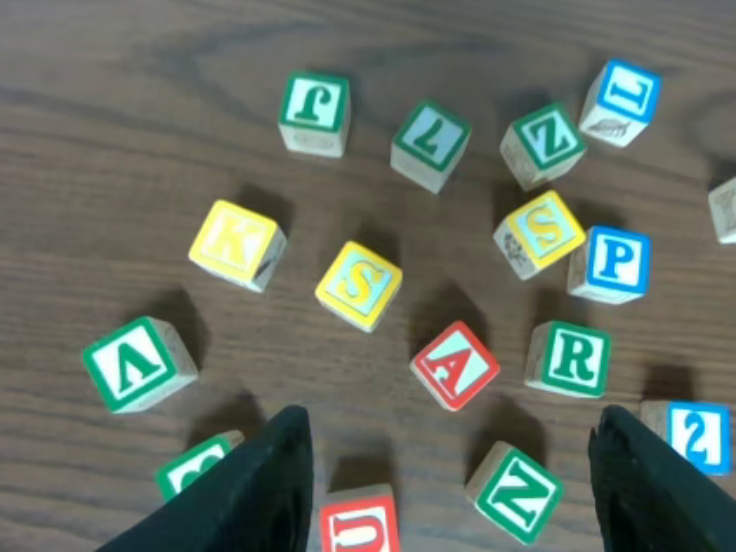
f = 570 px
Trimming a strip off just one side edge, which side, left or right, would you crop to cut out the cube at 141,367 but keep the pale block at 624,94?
Left
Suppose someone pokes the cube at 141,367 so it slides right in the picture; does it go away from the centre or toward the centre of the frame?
Toward the centre
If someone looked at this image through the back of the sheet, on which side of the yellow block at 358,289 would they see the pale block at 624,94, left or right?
Left
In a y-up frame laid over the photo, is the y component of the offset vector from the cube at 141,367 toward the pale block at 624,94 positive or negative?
Positive
